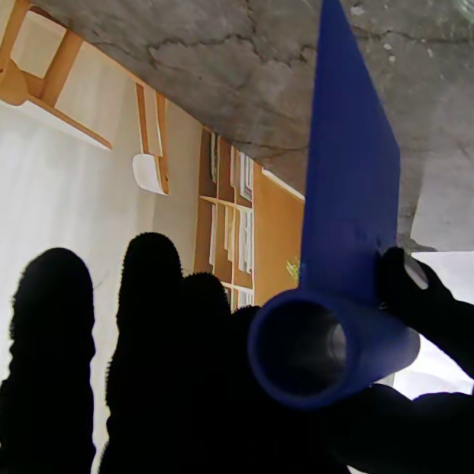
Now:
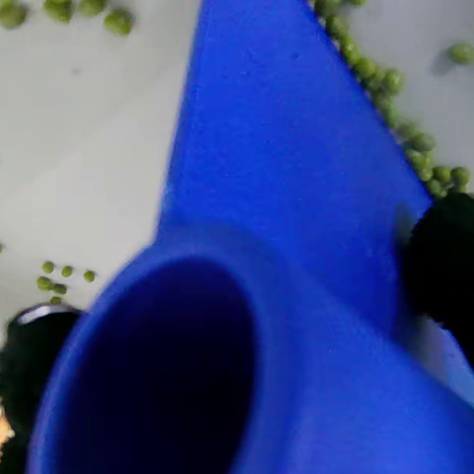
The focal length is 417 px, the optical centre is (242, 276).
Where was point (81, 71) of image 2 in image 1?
out of view
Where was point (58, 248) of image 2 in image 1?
out of view
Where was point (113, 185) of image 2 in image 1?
out of view
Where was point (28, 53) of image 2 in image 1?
out of view
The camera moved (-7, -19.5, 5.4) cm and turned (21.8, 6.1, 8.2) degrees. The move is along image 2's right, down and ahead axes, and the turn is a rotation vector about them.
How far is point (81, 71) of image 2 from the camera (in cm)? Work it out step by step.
In image 1: out of view, so can't triangulate
Depth ≈ 10.7 cm
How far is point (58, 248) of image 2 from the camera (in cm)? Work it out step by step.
In image 1: out of view, so can't triangulate
Depth ≈ 17.6 cm
